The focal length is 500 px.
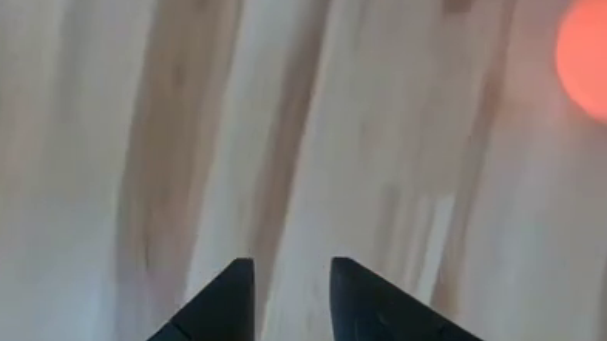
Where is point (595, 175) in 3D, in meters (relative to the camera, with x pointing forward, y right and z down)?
(0.291, 0.159, 0.003)

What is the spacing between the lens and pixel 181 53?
25.4 cm

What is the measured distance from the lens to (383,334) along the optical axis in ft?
0.249

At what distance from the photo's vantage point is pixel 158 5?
25.1cm

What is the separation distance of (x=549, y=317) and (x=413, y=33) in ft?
0.575

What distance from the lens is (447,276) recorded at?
0.281 metres

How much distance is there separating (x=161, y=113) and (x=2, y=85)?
3.20 inches

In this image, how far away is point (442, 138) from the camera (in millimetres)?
277

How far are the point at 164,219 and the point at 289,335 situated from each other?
92 mm

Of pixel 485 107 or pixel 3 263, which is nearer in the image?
pixel 3 263

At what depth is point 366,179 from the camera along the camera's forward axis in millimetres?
271

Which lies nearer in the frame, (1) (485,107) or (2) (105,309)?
(2) (105,309)

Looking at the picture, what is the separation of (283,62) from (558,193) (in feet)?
0.547

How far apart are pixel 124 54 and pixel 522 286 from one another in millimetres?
249

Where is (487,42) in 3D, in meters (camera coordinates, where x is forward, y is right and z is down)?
(0.278, 0.096, -0.067)

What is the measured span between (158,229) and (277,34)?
118 millimetres

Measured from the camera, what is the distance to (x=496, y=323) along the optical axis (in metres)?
0.286

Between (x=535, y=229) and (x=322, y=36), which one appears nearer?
(x=322, y=36)

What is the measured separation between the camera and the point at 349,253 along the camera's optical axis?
0.272m

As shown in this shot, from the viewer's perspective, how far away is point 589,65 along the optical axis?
0.259m

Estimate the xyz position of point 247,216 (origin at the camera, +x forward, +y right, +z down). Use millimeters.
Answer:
(262, -30, 25)
